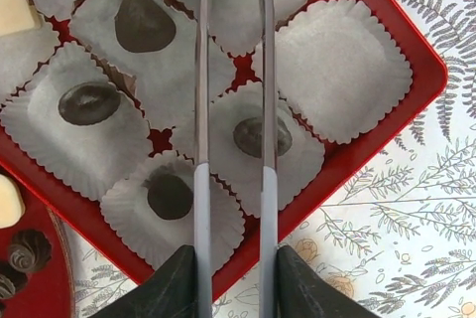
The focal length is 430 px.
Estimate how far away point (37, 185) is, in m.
0.232
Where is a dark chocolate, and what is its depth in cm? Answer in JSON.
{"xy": [145, 26], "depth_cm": 24.5}
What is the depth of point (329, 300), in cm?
9.4
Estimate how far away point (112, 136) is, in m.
0.266
